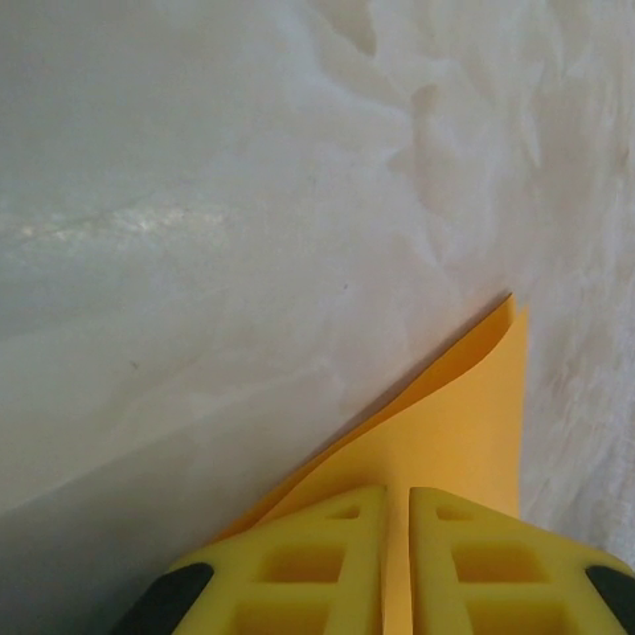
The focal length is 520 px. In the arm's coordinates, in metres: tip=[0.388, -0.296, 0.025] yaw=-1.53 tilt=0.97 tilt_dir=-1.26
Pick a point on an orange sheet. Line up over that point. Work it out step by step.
Orange sheet: pixel (447, 435)
Spot straight below the gripper: (359, 495)
Offset right in the image ≈ 0.024 m
Offset up in the image ≈ 0.004 m
Image right, in the arm's axes = (cos(yaw), sin(yaw)) = (cos(-1.53), sin(-1.53)) = (0.041, -0.999)
Image up, in the arm's axes = (-sin(yaw), cos(yaw)) = (0.999, 0.041)
Move = offset right × image right + offset up × image up = 0.024 × (0.041, -0.999) + 0.004 × (0.999, 0.041) = (0.005, -0.024) m
Target = tip + move = (0.388, -0.296) + (0.005, -0.024) = (0.393, -0.320) m
Length of the move = √(0.005² + (-0.024)²) = 0.025 m
Lined up already (within 0.02 m)? 0.025 ≥ 0.02, so no
